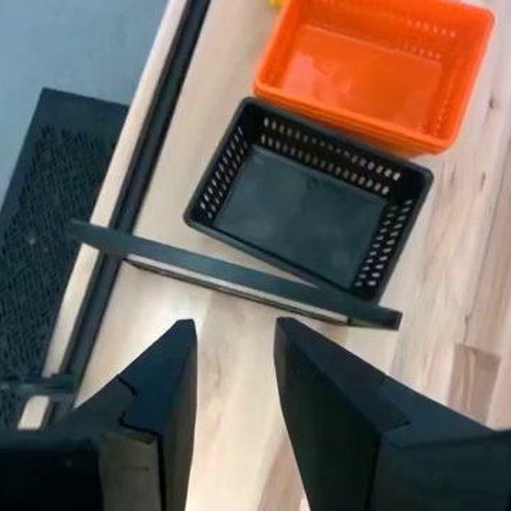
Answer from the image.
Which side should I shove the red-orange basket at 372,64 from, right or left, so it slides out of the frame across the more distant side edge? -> right
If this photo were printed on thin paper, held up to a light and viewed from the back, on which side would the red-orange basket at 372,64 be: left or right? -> left
